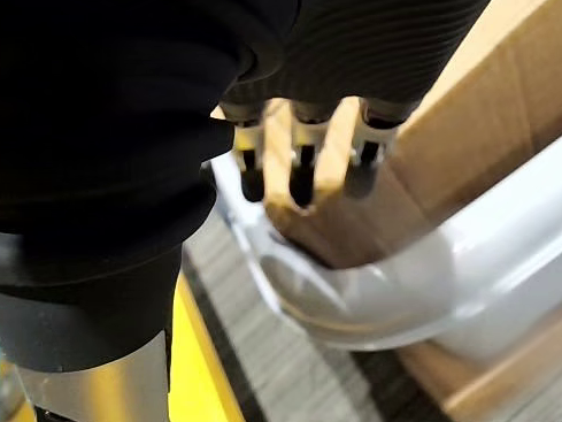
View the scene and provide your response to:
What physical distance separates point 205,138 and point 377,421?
58.4 cm

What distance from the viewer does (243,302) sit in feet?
2.446

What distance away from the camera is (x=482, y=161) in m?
0.178

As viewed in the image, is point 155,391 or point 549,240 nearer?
point 155,391

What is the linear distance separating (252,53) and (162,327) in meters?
0.071

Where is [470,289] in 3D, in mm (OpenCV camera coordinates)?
(73, 30, 135)

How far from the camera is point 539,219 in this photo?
13.3 cm

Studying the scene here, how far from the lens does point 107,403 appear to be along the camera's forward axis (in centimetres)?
9.0

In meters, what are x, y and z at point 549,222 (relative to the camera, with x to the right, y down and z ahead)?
(0.100, 0.004, 0.133)

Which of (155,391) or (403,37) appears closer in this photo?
(403,37)

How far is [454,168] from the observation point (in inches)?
6.95

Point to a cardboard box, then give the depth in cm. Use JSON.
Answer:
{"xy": [502, 114], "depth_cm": 16.3}

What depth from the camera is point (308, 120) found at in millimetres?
144

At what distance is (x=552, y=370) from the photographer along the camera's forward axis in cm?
45.9

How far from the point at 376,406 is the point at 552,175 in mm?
508

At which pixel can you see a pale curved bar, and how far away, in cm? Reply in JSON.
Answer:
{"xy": [422, 288], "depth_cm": 13.9}

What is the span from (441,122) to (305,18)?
0.110 meters

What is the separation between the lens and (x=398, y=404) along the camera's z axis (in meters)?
0.518

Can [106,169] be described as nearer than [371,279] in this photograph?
Yes
